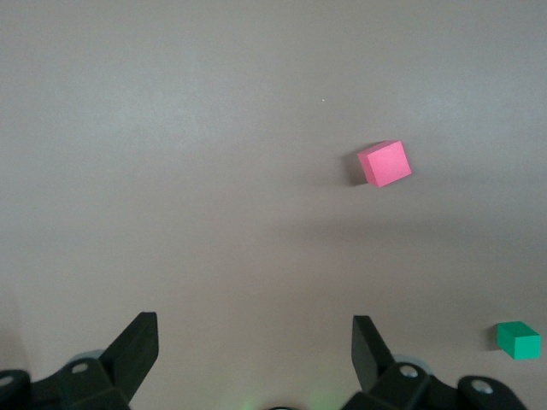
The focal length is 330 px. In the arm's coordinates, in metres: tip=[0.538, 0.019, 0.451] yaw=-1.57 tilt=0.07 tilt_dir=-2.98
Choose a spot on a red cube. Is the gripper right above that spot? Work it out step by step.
Red cube: pixel (384, 163)
Going straight down, the gripper lands at: (267, 202)
Error right in the picture ≈ 0.194 m
Error up in the picture ≈ 0.070 m
Picture right, in the arm's axes = (cos(yaw), sin(yaw)) = (cos(-1.57), sin(-1.57)) = (0.001, -1.000)
Picture up, in the arm's axes = (-sin(yaw), cos(yaw)) = (1.000, 0.001)
Move = error right × picture right + error up × picture up = 0.194 × (0.001, -1.000) + 0.070 × (1.000, 0.001) = (0.070, -0.194) m
New position = tip + move = (0.538, 0.019) + (0.070, -0.194) = (0.608, -0.175) m
Distance to move = √(0.070² + (-0.194)²) = 0.206 m
Lined up (within 0.02 m)? 0.206 ≥ 0.02, so no
